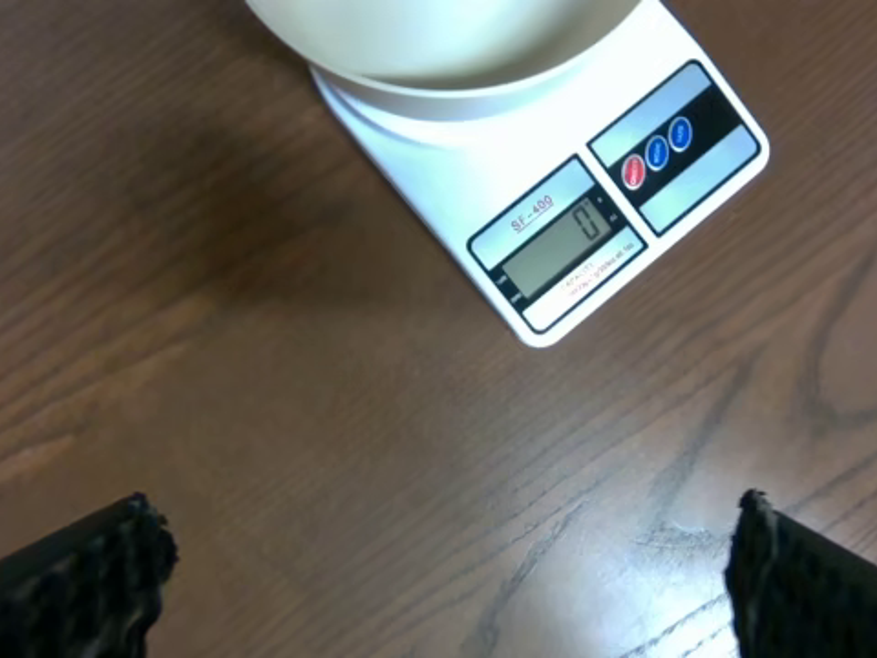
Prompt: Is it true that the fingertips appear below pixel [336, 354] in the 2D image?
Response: Yes

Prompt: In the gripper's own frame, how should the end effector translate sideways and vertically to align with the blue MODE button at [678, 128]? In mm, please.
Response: 106 mm right, then 34 mm up

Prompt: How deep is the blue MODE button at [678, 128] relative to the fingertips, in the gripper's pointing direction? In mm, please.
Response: About 223 mm

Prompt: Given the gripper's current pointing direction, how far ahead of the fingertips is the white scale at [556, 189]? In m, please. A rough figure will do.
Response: About 0.21 m

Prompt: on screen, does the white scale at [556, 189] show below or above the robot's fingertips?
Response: Above

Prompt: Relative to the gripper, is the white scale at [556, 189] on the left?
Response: No

